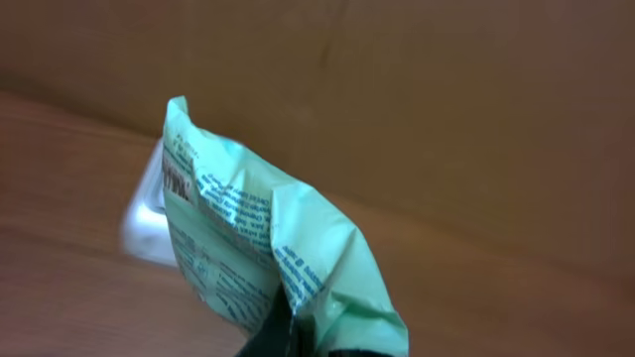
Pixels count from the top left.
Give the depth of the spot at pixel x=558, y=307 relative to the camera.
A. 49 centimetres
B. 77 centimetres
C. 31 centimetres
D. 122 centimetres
A
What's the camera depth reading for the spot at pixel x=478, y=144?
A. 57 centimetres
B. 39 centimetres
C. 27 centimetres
B
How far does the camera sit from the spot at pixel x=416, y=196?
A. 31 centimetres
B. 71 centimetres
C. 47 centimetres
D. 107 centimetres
C
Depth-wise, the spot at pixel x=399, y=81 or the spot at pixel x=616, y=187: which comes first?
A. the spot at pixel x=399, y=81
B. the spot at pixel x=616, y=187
A
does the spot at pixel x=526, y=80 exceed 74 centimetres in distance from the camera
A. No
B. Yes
A
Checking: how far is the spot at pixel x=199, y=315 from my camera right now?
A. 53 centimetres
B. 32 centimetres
B
